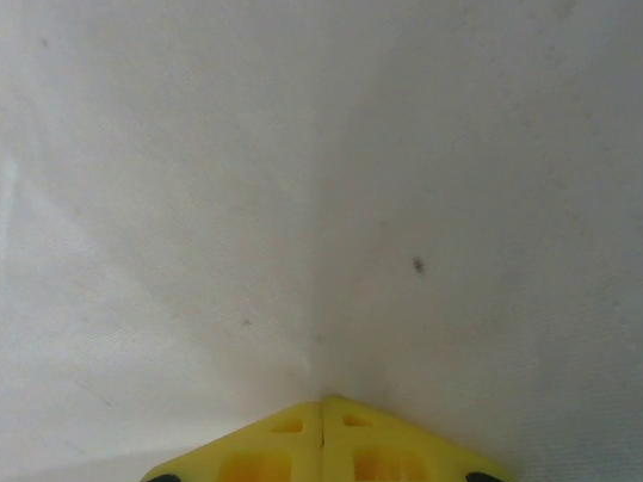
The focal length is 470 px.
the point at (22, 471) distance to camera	0.138 metres
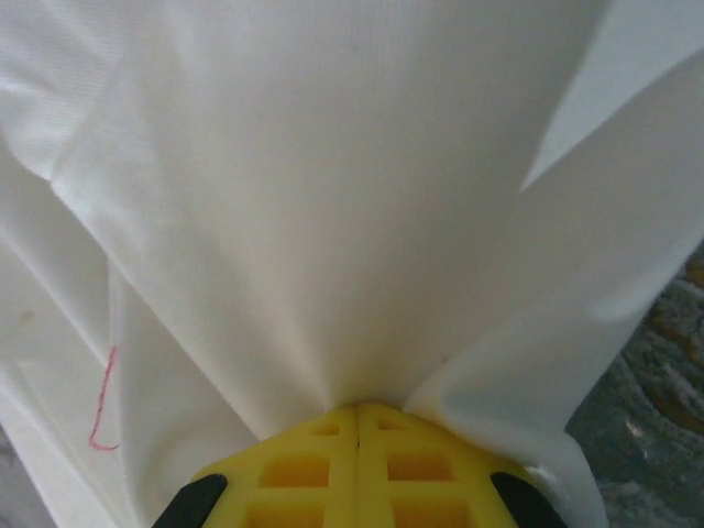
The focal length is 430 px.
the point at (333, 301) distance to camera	0.098 metres
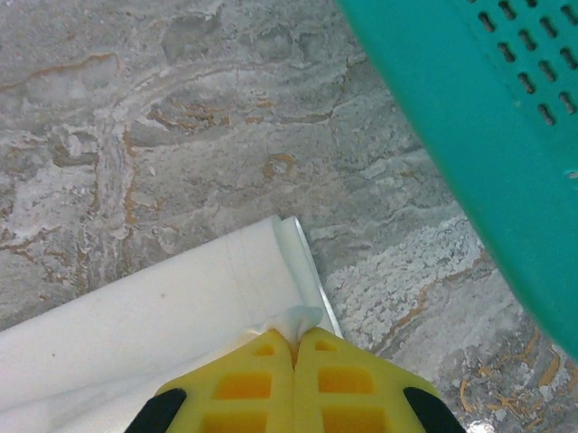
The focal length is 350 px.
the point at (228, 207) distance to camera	0.163 metres
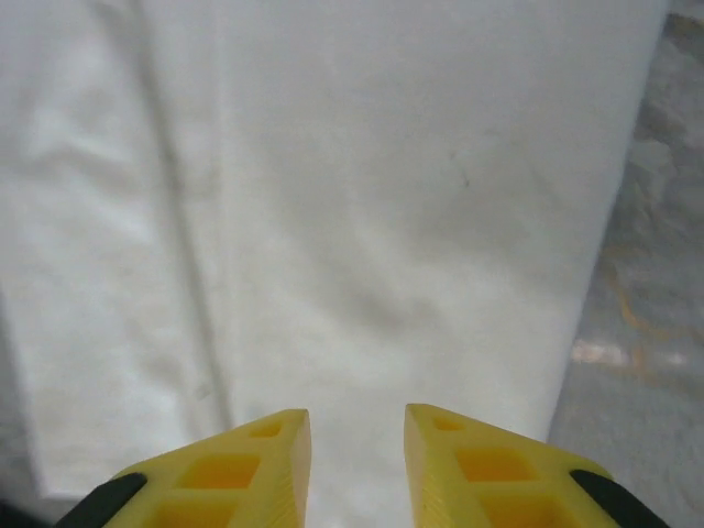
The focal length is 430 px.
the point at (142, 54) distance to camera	0.155 metres
